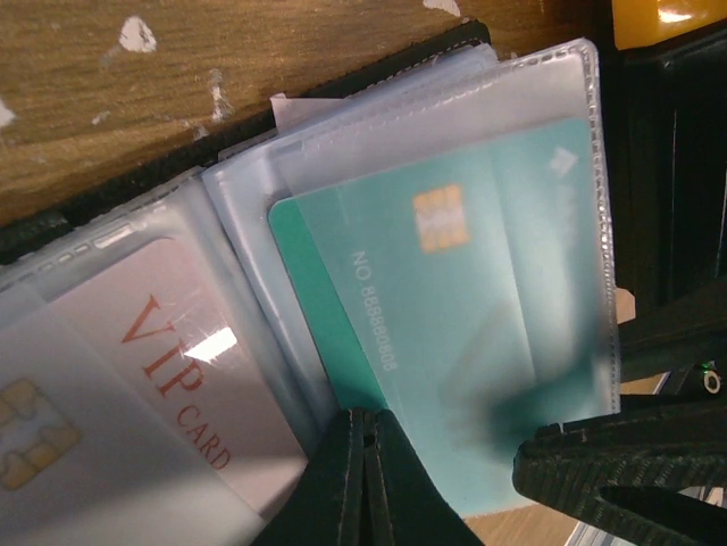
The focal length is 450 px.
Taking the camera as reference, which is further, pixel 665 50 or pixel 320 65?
pixel 665 50

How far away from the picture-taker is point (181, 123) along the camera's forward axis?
0.07 metres

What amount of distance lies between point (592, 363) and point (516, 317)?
0.02 metres

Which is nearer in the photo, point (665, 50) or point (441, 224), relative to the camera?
point (441, 224)

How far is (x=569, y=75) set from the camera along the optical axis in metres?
0.07

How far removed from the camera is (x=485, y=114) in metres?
0.07

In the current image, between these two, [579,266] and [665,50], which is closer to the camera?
[579,266]

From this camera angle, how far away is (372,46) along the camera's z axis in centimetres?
8.7

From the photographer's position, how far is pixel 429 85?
0.07 m

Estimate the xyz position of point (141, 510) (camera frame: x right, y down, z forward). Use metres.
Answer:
(-0.031, 0.032, 0.062)

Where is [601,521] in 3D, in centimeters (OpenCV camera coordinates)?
(4.9, 5.0, 9.0)

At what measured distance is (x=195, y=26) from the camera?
0.211 feet

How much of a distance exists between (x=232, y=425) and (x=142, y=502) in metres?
0.02

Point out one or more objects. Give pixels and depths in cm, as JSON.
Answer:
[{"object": "teal card", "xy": [477, 330], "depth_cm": 8.8}, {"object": "white VIP card", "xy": [159, 374], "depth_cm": 6.1}]

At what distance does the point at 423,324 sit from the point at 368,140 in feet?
0.12

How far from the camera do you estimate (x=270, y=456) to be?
0.253 ft

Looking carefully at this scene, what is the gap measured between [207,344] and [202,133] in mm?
32

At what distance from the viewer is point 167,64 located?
6.3 centimetres
